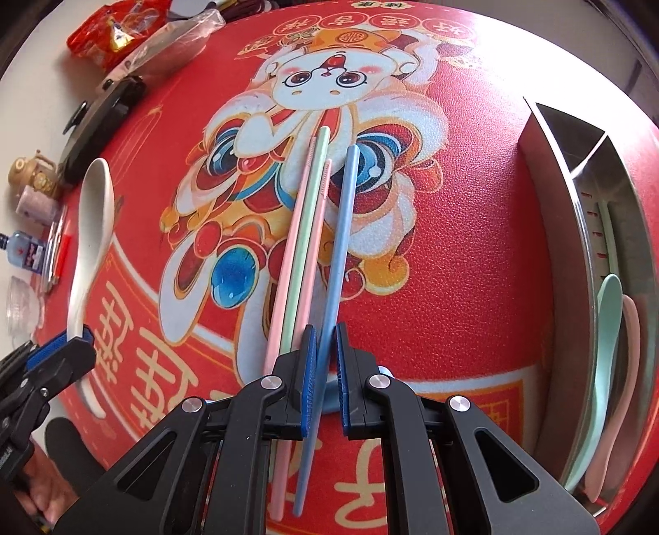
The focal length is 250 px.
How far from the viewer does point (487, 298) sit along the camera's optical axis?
0.375ft

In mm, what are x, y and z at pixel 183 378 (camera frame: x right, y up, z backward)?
(-96, -71, -143)

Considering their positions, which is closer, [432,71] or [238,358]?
[238,358]

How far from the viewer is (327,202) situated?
14.8 cm

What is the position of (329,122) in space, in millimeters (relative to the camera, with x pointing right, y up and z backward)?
(3, 111, -165)

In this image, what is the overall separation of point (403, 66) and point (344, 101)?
7.9 centimetres

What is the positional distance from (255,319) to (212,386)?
0.176 feet

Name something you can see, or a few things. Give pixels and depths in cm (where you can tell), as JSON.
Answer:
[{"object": "long steel utensil tray", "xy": [593, 230]}, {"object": "pink spoon", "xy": [634, 357]}, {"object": "mint spoon", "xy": [608, 329]}, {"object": "mint chopstick", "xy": [302, 245], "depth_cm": 13.7}, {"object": "blue chopstick", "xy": [338, 255], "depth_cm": 13.2}]

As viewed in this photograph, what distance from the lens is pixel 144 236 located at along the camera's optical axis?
0.184 metres

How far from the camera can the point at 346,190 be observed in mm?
141

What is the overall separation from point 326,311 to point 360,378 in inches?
1.94

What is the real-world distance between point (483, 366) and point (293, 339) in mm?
101

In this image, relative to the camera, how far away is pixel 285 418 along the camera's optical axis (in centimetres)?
6.6

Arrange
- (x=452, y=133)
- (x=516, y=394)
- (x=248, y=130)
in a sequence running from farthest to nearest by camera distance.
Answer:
(x=248, y=130) > (x=452, y=133) > (x=516, y=394)

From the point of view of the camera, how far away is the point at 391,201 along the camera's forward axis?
0.456 feet

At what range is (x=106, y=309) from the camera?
180mm

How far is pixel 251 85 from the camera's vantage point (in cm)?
20.5
